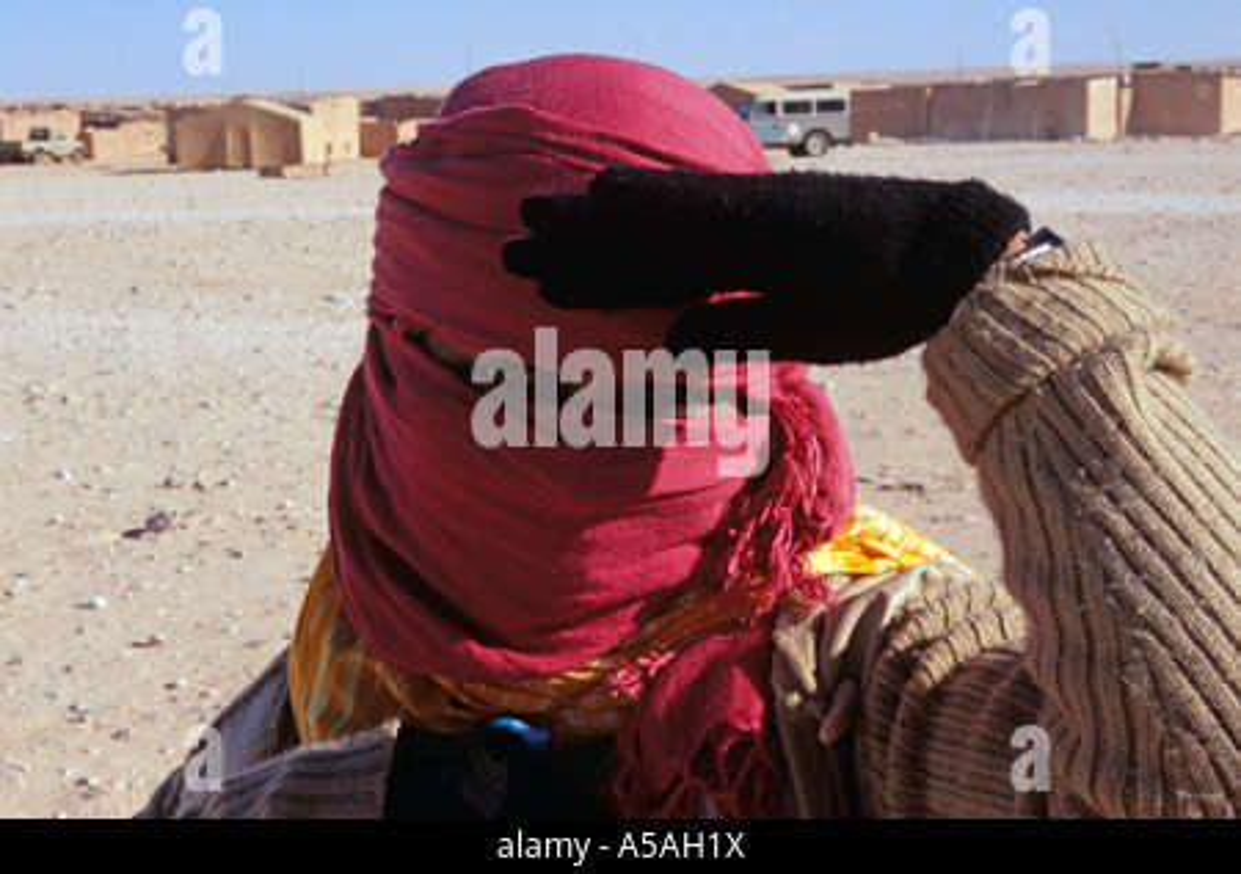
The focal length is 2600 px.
Input: The yellow patterned scarf at column 555, row 698 vs the black glove at column 770, row 252: how much deeper into the scene is the first?
Output: Estimated 20 centimeters.
Input: Quick one: depth of the red headscarf fabric at column 558, row 508?
Output: Roughly 132 centimeters.
Input: From where the camera sits, does the spot at column 1054, row 277 lie nearer than the spot at column 368, row 572?
Output: Yes.
Input: Estimate the distance that separates the yellow patterned scarf at column 555, row 698 and the black glove at column 770, row 252.
Output: roughly 31 centimeters
